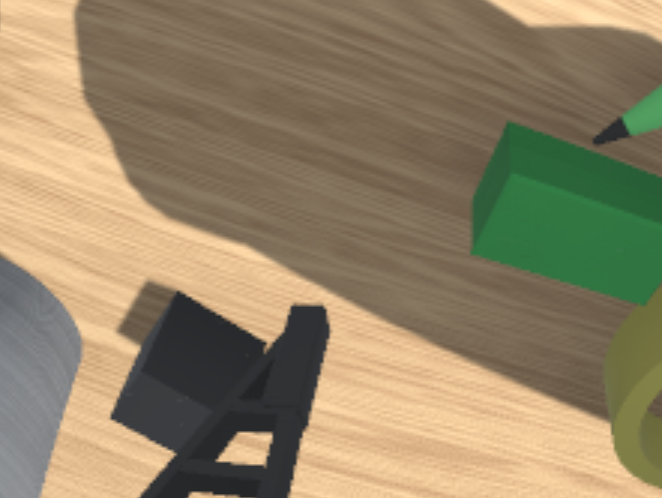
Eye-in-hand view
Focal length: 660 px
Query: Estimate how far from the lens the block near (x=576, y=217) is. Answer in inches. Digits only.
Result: 5.1
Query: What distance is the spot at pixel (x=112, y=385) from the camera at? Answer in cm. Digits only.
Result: 24.1
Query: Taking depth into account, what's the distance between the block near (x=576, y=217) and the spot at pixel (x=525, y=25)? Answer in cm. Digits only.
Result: 4.2
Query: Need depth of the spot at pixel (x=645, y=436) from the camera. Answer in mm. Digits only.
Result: 187
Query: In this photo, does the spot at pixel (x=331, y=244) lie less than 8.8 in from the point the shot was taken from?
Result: Yep
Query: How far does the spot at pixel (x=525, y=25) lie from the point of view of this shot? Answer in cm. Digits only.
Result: 12.9
